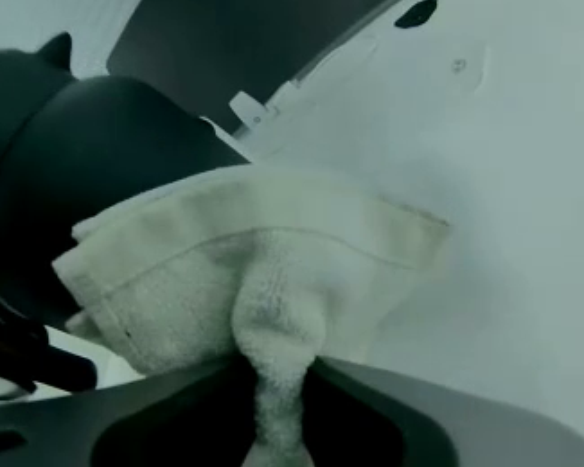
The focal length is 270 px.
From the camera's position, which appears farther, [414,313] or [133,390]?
[414,313]

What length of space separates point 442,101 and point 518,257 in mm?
125

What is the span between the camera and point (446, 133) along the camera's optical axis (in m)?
0.154

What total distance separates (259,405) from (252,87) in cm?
40.8

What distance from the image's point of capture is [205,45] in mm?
323

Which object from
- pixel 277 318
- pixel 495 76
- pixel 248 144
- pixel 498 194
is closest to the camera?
pixel 277 318

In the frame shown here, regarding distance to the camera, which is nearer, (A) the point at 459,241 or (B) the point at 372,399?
(B) the point at 372,399

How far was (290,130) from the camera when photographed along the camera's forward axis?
1.039 feet

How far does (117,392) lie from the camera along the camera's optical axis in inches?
2.39

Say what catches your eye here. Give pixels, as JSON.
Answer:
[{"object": "cream cloth", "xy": [236, 243]}]

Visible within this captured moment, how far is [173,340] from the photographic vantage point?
9.3 cm

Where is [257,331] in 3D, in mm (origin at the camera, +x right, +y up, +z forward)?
(-12, -35, 94)

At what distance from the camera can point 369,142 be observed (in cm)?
20.4

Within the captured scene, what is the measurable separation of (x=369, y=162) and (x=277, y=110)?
229mm

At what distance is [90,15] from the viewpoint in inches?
11.66

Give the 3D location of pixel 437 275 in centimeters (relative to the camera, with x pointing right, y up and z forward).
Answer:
(7.0, -2.1, 12.3)

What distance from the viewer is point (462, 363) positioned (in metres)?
0.097

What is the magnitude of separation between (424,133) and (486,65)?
7.3cm
